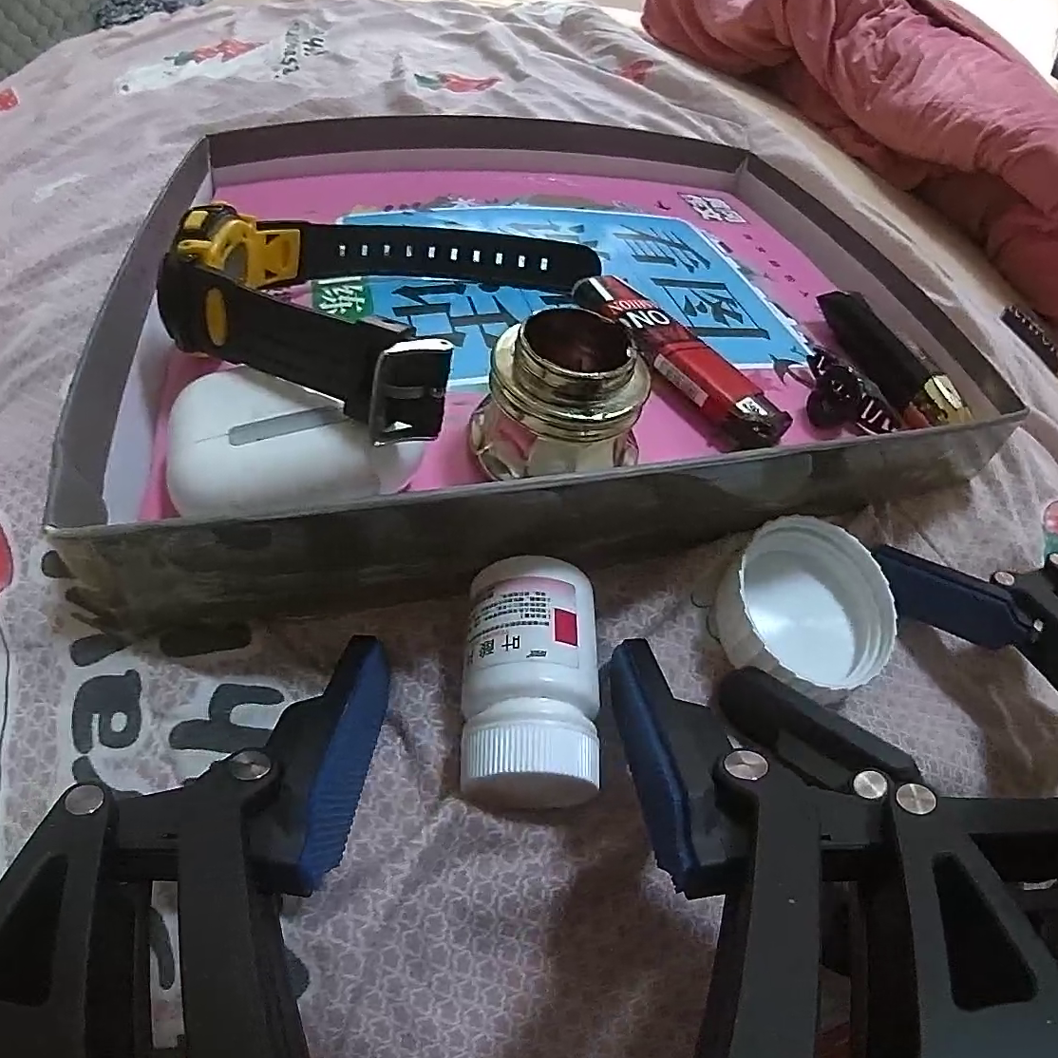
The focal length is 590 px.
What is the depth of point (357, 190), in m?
0.231
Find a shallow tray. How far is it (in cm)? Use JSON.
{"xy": [515, 523], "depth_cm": 11.1}
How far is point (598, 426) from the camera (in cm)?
12.2
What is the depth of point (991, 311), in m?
0.338
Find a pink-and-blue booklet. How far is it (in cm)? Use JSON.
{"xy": [705, 267], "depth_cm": 22.9}
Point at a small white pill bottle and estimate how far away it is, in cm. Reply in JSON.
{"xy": [530, 686], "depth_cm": 9.8}
